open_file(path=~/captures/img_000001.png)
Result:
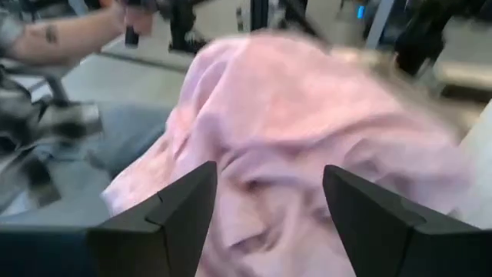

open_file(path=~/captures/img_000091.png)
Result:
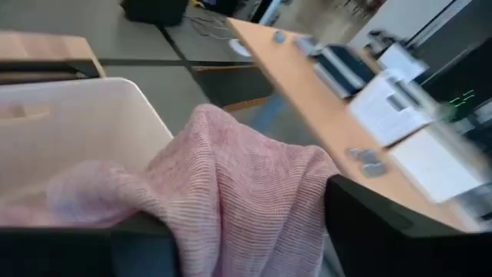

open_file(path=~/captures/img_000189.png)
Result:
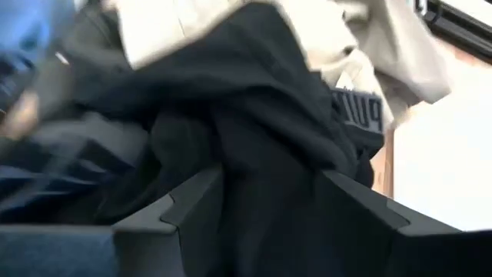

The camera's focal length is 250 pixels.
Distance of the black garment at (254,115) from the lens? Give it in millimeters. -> 112 millimeters
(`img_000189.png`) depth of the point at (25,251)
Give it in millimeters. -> 35 millimeters
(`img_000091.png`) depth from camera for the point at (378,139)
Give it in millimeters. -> 1091 millimeters
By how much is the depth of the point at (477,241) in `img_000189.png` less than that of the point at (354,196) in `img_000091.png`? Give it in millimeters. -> 34 millimeters
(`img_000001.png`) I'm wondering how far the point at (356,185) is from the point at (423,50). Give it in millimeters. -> 614 millimeters
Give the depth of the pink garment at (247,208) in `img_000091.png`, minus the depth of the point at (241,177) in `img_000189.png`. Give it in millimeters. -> -22 millimeters
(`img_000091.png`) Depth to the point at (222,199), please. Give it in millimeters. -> 88 millimeters
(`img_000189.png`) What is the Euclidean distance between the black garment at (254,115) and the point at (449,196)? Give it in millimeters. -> 349 millimeters
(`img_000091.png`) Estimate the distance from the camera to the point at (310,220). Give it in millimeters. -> 97 millimeters
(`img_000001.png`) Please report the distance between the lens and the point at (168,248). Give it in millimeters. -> 62 millimeters
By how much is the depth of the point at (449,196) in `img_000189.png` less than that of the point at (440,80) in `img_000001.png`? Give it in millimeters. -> 284 millimeters
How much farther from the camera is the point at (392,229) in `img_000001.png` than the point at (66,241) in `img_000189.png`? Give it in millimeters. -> 29 millimeters
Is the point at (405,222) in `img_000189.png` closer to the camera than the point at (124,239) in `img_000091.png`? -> no
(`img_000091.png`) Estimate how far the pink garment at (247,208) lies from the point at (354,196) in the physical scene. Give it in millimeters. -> 35 millimeters
